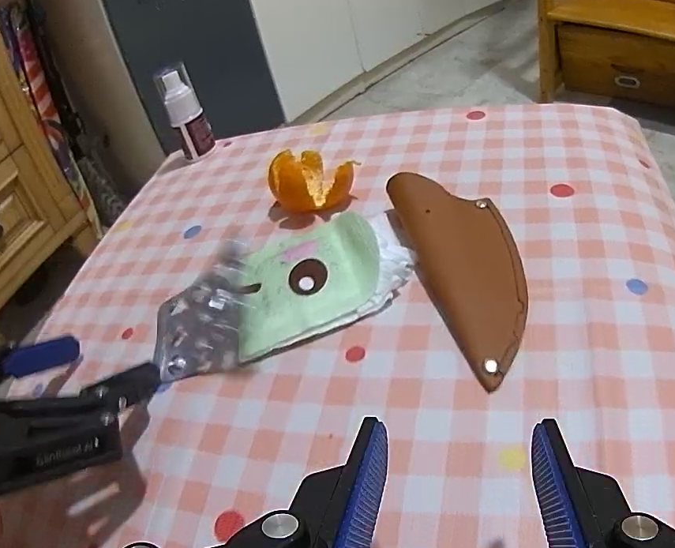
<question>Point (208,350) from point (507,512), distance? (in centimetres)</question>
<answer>I get 17.2 centimetres.</answer>
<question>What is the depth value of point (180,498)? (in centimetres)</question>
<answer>The camera is 19.7 centimetres from point (180,498).</answer>
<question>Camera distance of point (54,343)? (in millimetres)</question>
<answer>It's 269 millimetres away.</answer>
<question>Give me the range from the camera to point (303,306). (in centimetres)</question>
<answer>Close to 24.9 centimetres.</answer>
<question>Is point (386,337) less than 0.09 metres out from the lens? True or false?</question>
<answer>false</answer>
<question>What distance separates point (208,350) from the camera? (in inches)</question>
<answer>Its depth is about 10.1 inches.</answer>
